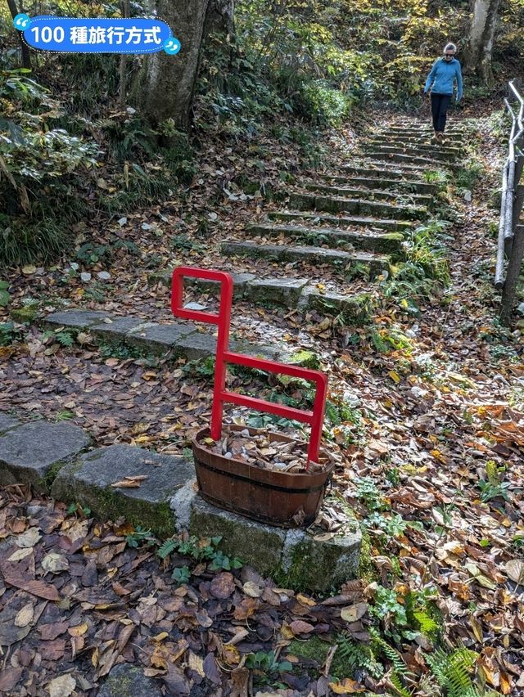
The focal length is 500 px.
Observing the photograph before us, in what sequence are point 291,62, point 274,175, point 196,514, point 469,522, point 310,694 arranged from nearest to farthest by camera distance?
point 310,694, point 196,514, point 469,522, point 274,175, point 291,62

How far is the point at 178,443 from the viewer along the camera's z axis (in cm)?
286

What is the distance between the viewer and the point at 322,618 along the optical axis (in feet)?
6.70

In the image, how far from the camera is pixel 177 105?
258 inches

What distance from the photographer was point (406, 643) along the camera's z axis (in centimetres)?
216

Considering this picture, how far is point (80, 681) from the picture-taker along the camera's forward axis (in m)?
1.82

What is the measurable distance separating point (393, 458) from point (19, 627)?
7.47 feet

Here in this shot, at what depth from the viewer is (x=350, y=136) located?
10648 millimetres

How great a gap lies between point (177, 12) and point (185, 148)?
59.3 inches

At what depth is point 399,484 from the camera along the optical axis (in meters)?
3.13

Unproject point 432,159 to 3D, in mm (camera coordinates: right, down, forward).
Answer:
(3107, -3450, 9180)

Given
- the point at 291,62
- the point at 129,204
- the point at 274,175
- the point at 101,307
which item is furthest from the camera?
the point at 291,62

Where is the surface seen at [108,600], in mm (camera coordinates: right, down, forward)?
(-637, 1048, 2092)

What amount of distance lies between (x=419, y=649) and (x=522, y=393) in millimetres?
2848

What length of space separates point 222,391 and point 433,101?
9650 mm

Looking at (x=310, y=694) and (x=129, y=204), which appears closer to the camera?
(x=310, y=694)

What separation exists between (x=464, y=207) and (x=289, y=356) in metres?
5.66

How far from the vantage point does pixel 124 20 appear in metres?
6.06

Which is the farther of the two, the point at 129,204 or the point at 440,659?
the point at 129,204

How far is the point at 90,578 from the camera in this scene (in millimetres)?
2188

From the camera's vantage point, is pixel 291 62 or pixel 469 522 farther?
pixel 291 62

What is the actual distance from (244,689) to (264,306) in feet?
10.7

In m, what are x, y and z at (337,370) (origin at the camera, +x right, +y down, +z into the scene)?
(0.58, 0.17, 3.89)
